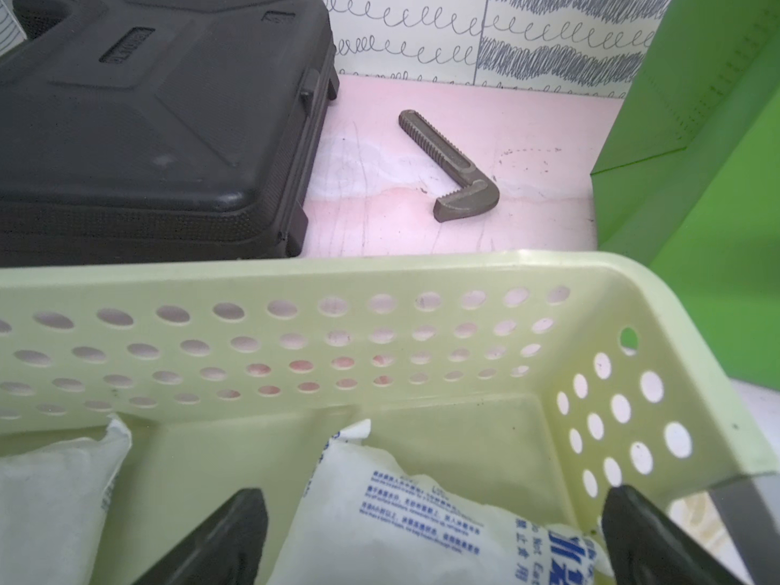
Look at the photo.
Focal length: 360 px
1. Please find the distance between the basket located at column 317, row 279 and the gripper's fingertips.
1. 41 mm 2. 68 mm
2.
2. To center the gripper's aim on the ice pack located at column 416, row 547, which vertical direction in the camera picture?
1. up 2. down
2.
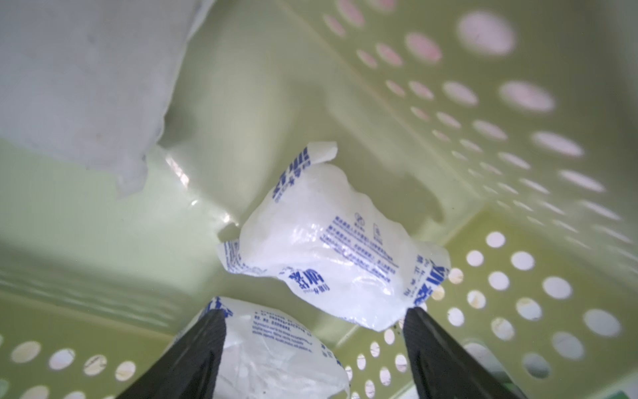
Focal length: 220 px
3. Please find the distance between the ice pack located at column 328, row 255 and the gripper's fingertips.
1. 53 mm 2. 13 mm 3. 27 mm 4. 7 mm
3.
